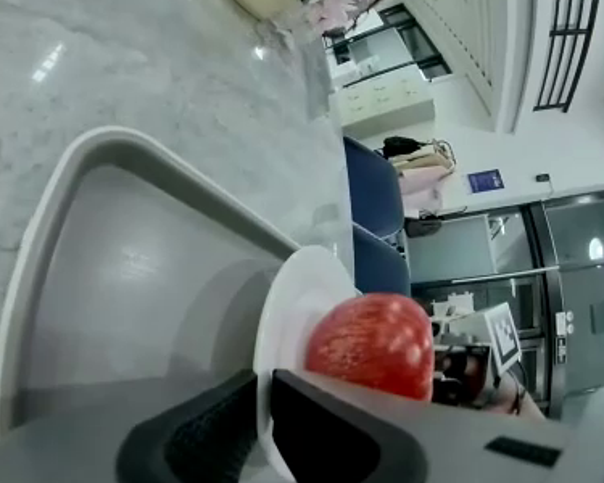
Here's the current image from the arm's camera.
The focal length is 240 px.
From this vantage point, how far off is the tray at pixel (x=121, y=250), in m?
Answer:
0.090
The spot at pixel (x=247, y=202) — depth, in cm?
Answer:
20.3
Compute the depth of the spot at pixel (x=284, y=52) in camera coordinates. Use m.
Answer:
0.352
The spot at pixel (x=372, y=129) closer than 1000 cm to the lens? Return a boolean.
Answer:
True
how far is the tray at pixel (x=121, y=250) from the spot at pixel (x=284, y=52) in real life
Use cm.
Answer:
41.7
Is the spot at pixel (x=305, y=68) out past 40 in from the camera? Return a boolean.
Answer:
False
